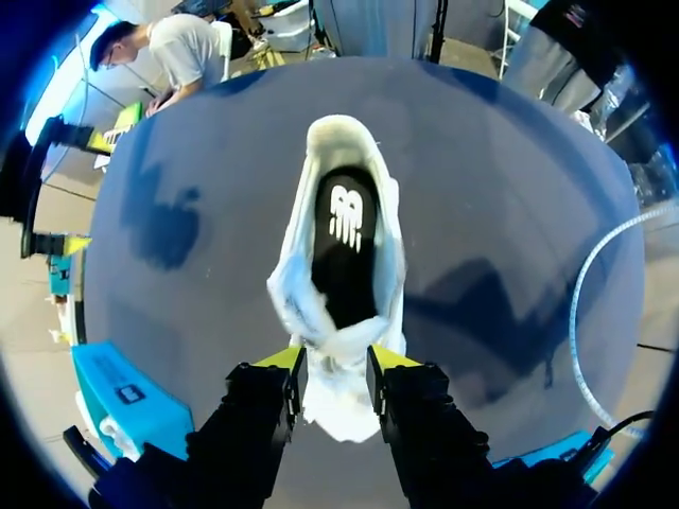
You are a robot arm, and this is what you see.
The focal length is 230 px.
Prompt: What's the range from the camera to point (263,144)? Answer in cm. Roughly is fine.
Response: 28 centimeters

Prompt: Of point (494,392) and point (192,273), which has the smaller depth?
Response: point (494,392)

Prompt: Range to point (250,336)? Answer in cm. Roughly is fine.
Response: 25 centimeters

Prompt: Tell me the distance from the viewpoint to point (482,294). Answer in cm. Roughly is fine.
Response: 21 centimeters

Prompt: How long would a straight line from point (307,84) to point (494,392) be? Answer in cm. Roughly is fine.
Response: 52 centimeters

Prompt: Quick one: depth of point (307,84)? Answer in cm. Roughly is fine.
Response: 28 centimeters

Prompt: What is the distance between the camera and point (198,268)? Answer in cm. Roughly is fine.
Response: 27 centimeters

